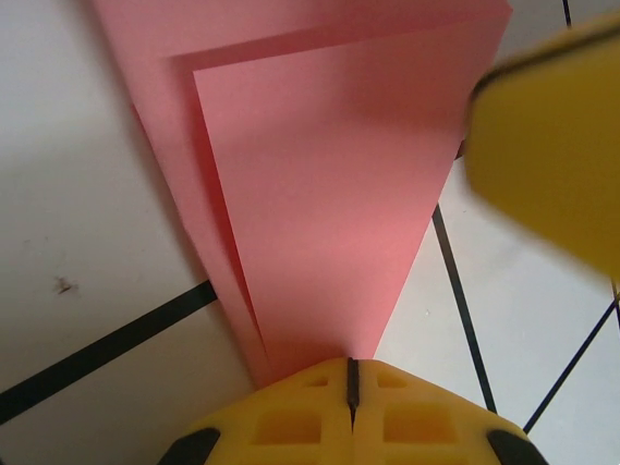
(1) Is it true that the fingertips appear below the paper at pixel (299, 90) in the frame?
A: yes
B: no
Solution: A
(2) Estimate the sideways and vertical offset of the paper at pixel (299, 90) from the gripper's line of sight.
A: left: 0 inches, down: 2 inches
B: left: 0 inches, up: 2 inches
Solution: B
